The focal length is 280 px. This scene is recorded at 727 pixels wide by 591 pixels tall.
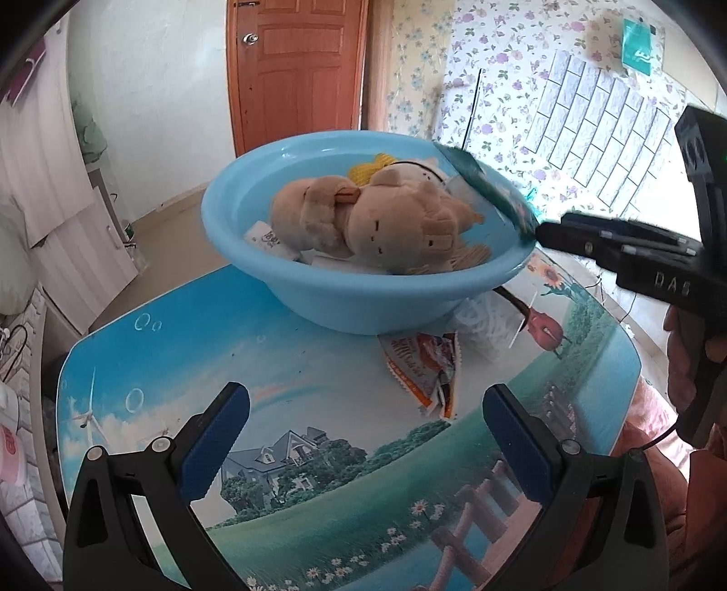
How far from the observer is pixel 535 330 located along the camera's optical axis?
0.224 metres

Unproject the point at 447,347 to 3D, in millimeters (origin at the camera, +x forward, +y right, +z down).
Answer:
(177, 54, 28)

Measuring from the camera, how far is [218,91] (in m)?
0.954

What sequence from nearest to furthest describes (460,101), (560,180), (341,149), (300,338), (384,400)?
(384,400), (300,338), (341,149), (560,180), (460,101)

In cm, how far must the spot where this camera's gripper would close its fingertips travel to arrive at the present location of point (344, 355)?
7.0

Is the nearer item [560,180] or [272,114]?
[560,180]

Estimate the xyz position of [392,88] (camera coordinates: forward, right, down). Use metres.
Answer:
(1.392, 0.178, -1.383)

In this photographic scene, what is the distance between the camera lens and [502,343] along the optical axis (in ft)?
0.613

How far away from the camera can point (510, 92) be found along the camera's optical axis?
92.0 cm

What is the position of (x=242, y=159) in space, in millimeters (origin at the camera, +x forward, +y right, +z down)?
(206, -108, -128)

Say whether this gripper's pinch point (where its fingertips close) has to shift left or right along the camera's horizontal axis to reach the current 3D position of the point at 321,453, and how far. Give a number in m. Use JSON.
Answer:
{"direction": "left", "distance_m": 0.027}

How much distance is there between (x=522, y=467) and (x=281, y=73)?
68.71 inches

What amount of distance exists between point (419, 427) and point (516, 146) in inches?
56.88

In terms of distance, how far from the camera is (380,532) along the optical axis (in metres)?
0.120

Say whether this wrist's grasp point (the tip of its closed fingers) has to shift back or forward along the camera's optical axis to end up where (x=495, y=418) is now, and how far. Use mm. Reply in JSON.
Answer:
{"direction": "back", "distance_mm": 36}

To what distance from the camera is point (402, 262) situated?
0.132 meters

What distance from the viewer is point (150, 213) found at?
111.5 cm

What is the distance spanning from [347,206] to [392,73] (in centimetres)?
184.5

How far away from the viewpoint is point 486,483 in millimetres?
140

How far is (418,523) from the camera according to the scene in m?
0.124

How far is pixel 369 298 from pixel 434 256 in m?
0.040

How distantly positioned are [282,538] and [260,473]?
4.4cm

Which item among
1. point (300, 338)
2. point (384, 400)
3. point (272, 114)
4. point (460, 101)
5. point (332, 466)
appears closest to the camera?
point (332, 466)

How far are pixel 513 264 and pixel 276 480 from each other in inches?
7.17

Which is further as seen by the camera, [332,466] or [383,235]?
[332,466]

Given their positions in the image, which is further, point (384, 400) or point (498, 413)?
point (384, 400)

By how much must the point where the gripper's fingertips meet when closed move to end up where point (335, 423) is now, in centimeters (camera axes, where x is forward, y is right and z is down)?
(3.5, -1.9, 4.0)
